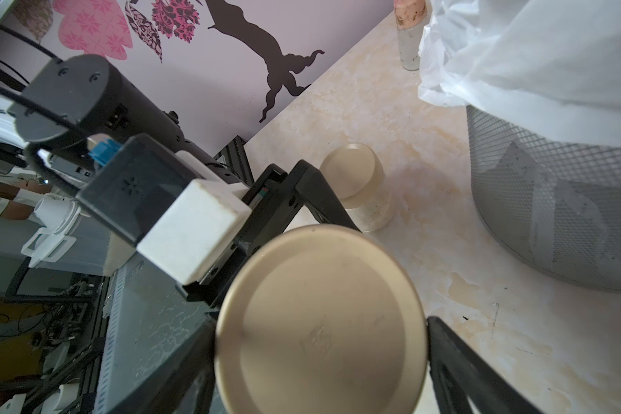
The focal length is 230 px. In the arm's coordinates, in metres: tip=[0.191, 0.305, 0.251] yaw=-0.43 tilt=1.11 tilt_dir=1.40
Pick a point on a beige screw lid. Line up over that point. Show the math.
Beige screw lid: pixel (315, 274)
Going straight down, the gripper lands at: (324, 333)
Offset right in the image ≈ 0.004 m
Offset up in the image ≈ 0.018 m
Image right, in the arm's axes = (cos(yaw), sin(yaw)) = (cos(-0.43), sin(-0.43)) = (0.909, -0.417)
Image up, in the arm's axes = (-sin(yaw), cos(yaw)) = (0.417, 0.909)
Move = offset right × image right + offset up × image up = 0.004 × (0.909, -0.417) + 0.018 × (0.417, 0.909) = (0.011, 0.015) m
Goal = tip + move = (0.191, 0.305) + (0.011, 0.015) = (0.202, 0.320) m
Distance to move = √(0.011² + 0.015²) = 0.019 m
Lined up already (within 0.02 m)? 0.019 < 0.02, so yes
